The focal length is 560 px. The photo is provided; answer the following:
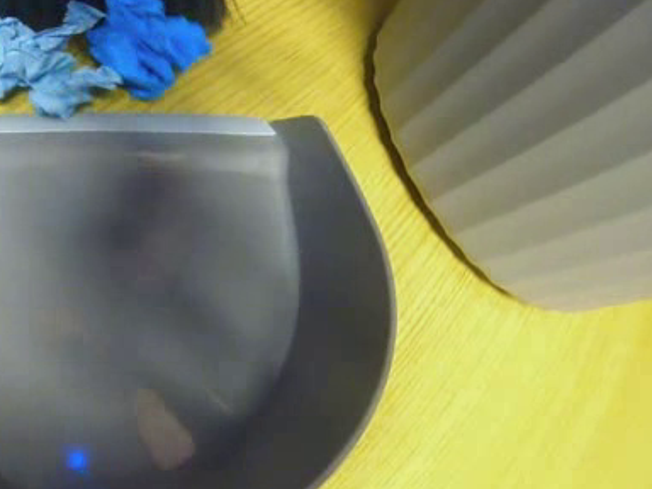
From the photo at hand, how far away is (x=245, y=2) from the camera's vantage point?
23.5cm

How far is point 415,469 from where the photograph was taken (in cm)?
19.4

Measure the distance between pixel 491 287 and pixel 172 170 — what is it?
5.91 inches

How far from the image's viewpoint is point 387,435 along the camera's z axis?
0.628ft

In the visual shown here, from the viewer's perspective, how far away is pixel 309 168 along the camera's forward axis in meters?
0.193

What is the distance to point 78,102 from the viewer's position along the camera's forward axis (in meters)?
0.164

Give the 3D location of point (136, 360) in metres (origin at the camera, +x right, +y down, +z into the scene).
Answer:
(-0.056, 0.040, 0.151)

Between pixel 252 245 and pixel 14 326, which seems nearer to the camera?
pixel 14 326

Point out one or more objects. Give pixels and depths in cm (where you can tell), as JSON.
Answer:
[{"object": "dustpan", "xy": [29, 345], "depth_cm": 13.7}, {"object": "bin", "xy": [608, 107]}]

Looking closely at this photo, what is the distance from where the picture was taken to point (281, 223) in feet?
0.627

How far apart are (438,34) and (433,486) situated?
18.3cm

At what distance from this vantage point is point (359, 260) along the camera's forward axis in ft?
0.577

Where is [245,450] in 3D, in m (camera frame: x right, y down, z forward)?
(-0.020, 0.067, 0.148)

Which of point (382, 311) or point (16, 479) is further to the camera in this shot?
point (382, 311)

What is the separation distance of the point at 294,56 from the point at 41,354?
17.7cm

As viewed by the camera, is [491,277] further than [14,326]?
Yes

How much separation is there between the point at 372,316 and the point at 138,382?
7.5cm

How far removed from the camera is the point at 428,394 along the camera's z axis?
0.206 m
